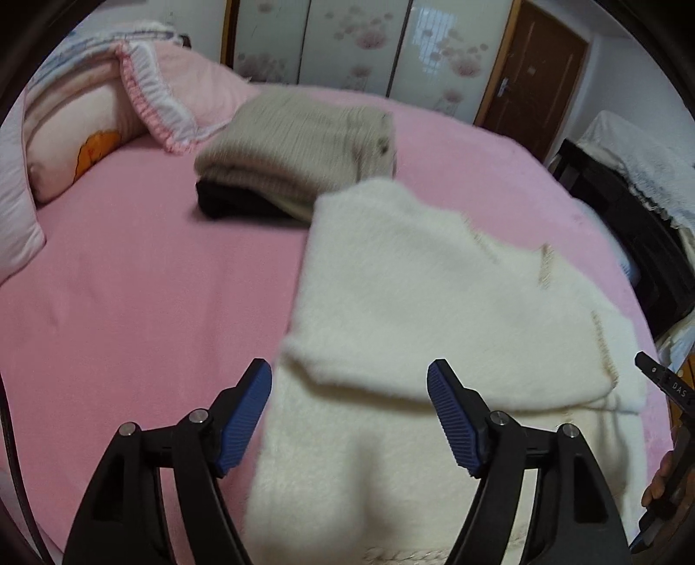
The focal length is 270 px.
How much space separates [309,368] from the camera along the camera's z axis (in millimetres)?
172

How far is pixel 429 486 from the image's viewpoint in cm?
13.5

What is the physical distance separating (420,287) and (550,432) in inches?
7.28

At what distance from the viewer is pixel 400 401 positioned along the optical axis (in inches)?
6.75

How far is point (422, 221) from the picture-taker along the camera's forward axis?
297 millimetres

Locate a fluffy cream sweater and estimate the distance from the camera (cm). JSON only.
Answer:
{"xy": [416, 304], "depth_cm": 22.4}

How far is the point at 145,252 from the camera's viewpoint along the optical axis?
9.27 inches

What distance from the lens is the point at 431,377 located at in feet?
0.354

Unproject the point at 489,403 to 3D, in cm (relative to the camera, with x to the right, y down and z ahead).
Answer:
(11.4, 8.6, 17.6)

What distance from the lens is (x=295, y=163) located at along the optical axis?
0.246 m

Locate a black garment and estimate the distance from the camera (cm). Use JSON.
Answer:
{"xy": [234, 204], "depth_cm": 27.2}

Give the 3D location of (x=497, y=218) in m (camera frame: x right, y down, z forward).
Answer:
(0.262, -0.131, 0.395)

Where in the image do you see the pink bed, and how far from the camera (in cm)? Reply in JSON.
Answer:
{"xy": [130, 283], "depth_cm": 20.6}

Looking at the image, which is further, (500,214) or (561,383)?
(500,214)

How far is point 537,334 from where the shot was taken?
9.20 inches

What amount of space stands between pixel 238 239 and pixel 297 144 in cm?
12.3

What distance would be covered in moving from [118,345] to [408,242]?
11.48 inches

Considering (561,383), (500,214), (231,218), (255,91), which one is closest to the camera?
(561,383)

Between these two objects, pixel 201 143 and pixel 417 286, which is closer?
pixel 417 286

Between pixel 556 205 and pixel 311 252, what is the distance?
717 millimetres
